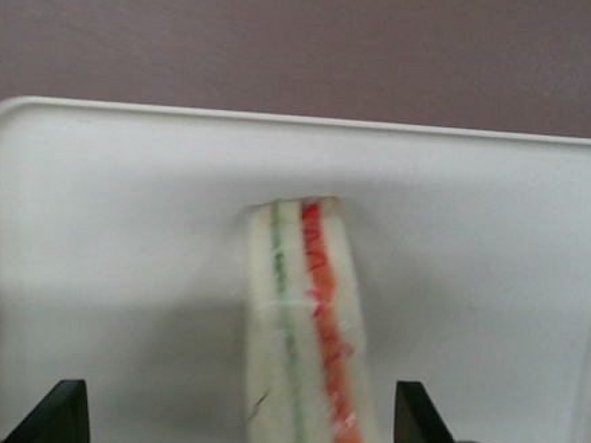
To get my fingers lined up with the cream tray at (121, 240), which way and how far do I move sideways? Reply in plain English. The lateral offset of the cream tray at (121, 240) from the gripper fingertips is 7.6 cm to the left.
lateral offset of the sandwich at (306, 355) from the gripper fingers? Reply in plain English. Relative to the jaws, the side-to-side position of the sandwich at (306, 355) is 2.2 cm to the right.
Vertically, in the tool's frame, how far is it from the tool tip's line to the cream tray at (121, 240)? Reply in plain English. The vertical component of the cream tray at (121, 240)'s offset from the gripper axis, in the wrist image, is 2.1 cm up.
Would the cream tray at (121, 240) remain out ahead of the end effector after it moves 20 cm forward? Write 1 for yes and 0 for no. 0
Checking: how far is the sandwich at (306, 355) from my camera right now? Reply in plain English. The estimated depth of the sandwich at (306, 355) from the camera is 23.0 cm.
